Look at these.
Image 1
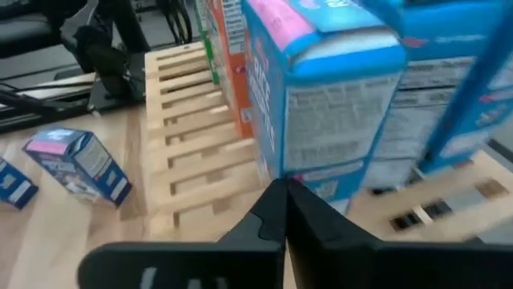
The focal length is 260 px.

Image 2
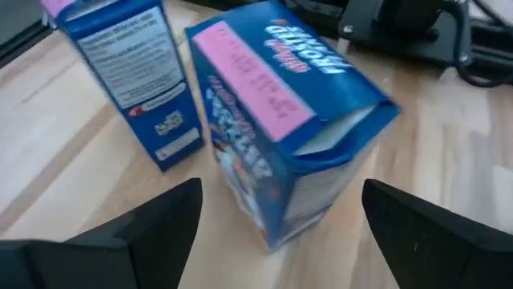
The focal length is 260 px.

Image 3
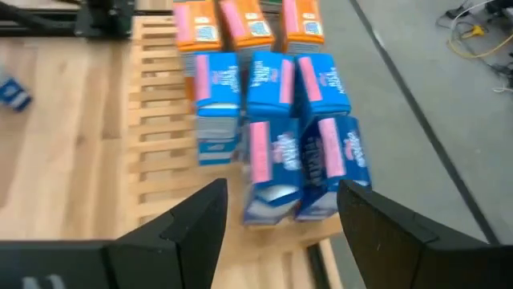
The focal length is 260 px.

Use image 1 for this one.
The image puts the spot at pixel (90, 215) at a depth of 38 centimetres.
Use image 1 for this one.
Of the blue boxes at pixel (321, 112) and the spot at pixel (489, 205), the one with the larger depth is the spot at pixel (489, 205).
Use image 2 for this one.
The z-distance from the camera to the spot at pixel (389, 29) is 26 centimetres.
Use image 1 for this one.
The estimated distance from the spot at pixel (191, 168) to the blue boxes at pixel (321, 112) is 14 centimetres.
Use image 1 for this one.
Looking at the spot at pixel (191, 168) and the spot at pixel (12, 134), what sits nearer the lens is the spot at pixel (191, 168).
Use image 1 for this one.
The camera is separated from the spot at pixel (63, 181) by 36 centimetres.
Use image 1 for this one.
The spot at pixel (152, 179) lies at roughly 20 centimetres from the camera.
